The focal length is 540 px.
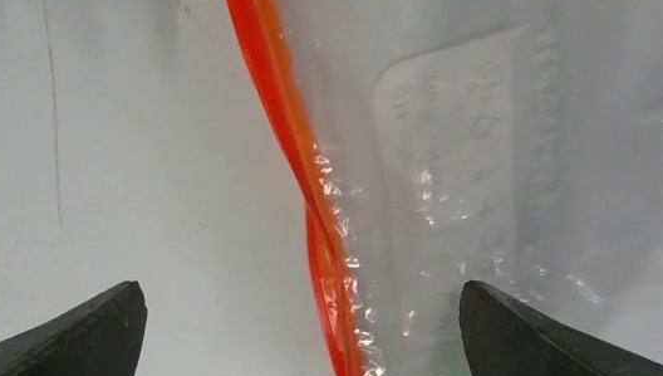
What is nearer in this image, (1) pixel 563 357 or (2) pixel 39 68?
(1) pixel 563 357

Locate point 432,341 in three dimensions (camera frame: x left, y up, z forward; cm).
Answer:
(-4.8, -7.4, 25.6)

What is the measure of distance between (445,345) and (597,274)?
7.9 cm

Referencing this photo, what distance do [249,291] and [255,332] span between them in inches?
0.91

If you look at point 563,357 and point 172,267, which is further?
point 172,267

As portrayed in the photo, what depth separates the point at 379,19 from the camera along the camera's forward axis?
182 mm

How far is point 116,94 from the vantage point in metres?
0.174

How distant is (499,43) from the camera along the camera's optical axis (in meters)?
0.195

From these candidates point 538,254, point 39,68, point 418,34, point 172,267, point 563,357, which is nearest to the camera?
point 563,357

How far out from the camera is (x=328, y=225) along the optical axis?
21.1 centimetres

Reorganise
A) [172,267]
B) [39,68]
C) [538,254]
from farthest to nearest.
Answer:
[538,254]
[172,267]
[39,68]

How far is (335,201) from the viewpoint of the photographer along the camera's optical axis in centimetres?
21.0

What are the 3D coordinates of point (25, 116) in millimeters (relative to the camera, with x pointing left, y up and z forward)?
(99, 23, 171)

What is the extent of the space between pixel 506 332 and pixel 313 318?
5.12 inches

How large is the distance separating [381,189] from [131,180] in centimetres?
9.3

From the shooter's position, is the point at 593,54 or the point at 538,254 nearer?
the point at 593,54

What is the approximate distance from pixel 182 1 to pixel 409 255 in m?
0.132

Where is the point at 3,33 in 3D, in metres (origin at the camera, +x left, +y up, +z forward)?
(0.098, 0.046, 0.159)

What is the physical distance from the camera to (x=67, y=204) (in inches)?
7.36

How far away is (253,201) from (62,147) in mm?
68

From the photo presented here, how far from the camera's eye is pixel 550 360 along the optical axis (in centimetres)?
9.6

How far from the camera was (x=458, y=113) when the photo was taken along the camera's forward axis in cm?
20.4

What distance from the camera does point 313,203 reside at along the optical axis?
8.01 inches
